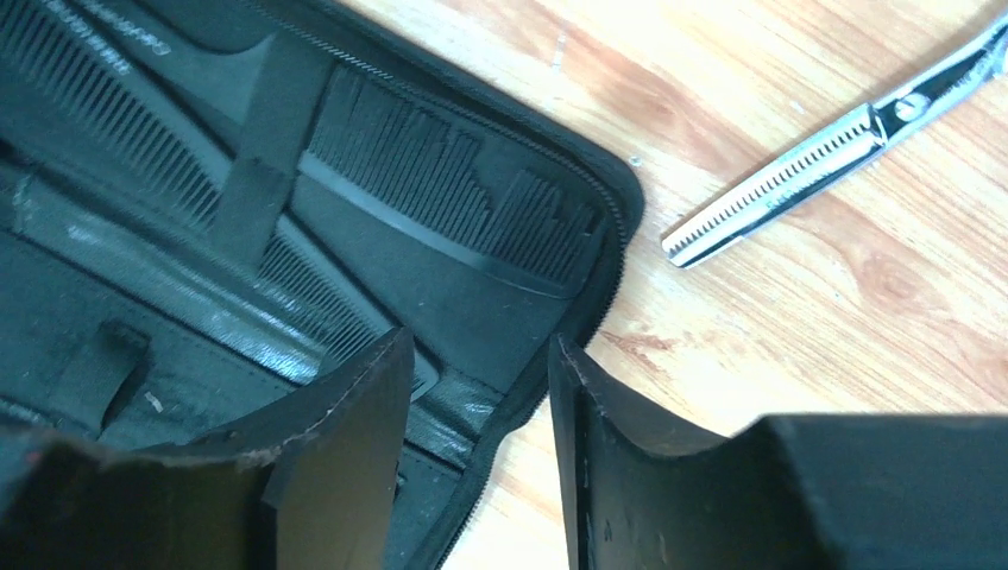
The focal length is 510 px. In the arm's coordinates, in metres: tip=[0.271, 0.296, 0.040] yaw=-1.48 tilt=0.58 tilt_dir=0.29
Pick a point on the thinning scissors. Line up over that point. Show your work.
Thinning scissors: pixel (883, 121)
Going straight down, the gripper lands at: (487, 321)
Gap right in the picture ≈ 0.105 m
Gap up in the picture ≈ 0.062 m
Picture right, in the arm's axes = (cos(yaw), sin(yaw)) = (cos(-1.48), sin(-1.48)) = (0.091, -0.996)
Picture up, in the arm's axes = (-sin(yaw), cos(yaw)) = (0.996, 0.091)
Move = gap right * picture right + gap up * picture up = 0.105 * (0.091, -0.996) + 0.062 * (0.996, 0.091) = (0.071, -0.099) m
Target = tip + move = (0.271, 0.296) + (0.071, -0.099) = (0.342, 0.197) m
Length of the move = sqrt(0.071^2 + (-0.099)^2) = 0.122 m
Lined up before the move (within 0.02 m)? 0.122 >= 0.02, so no
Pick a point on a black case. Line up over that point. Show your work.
Black case: pixel (284, 195)
Going straight down, the gripper lands at: (487, 321)
Gap right in the picture ≈ -0.064 m
Gap up in the picture ≈ 0.041 m
Picture right, in the arm's axes = (cos(yaw), sin(yaw)) = (cos(-1.48), sin(-1.48)) = (0.091, -0.996)
Picture up, in the arm's axes = (-sin(yaw), cos(yaw)) = (0.996, 0.091)
Move = gap right * picture right + gap up * picture up = -0.064 * (0.091, -0.996) + 0.041 * (0.996, 0.091) = (0.035, 0.067) m
Target = tip + move = (0.271, 0.296) + (0.035, 0.067) = (0.306, 0.363) m
Length of the move = sqrt(0.035^2 + 0.067^2) = 0.076 m
Lined up before the move (within 0.02 m)? 0.076 >= 0.02, so no
